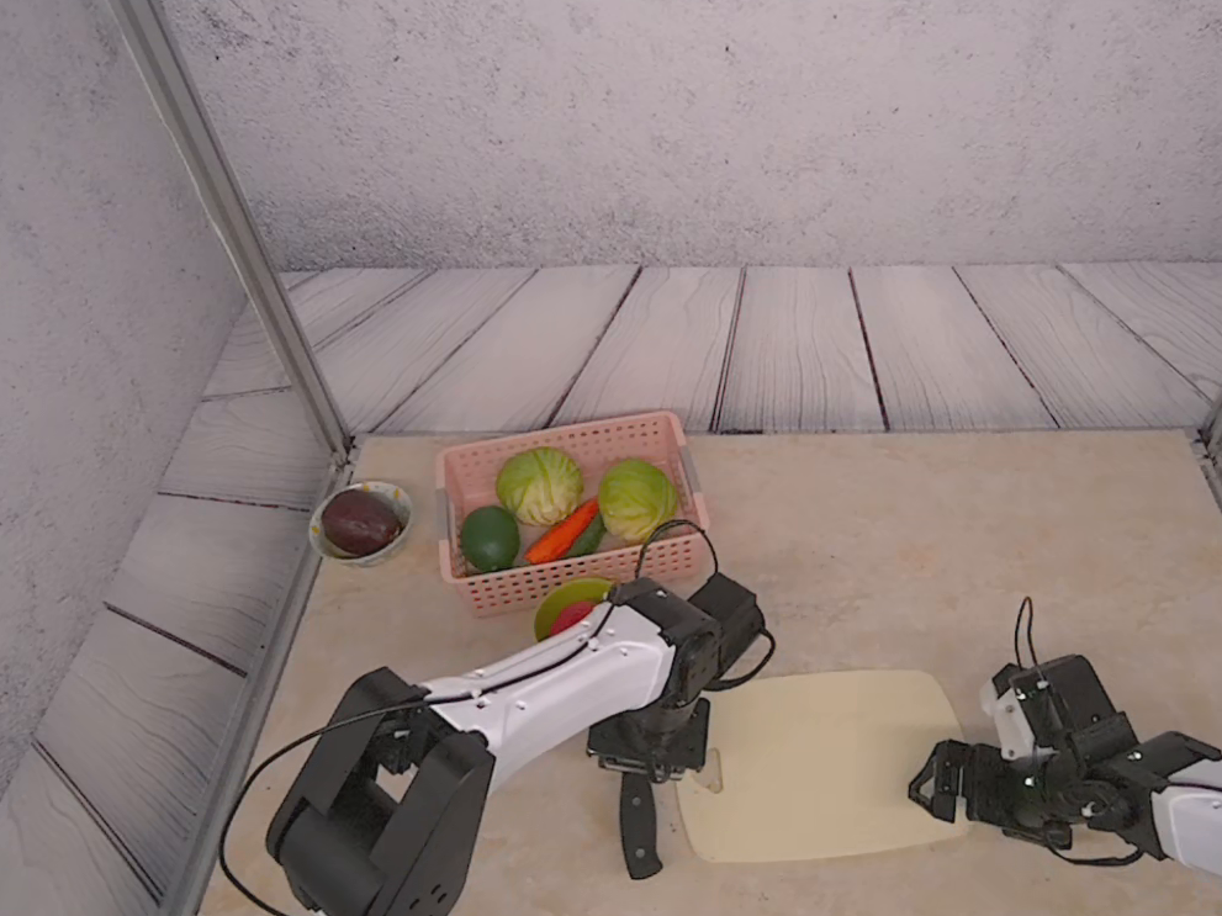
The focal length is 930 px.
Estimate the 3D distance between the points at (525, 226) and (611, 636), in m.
0.608
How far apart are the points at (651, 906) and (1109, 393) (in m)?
0.860
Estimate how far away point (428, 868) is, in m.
0.472
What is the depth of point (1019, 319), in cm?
113.8
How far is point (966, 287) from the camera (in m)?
1.098
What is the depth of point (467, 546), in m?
1.072
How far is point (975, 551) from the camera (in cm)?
111.7
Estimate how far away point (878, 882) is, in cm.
86.4
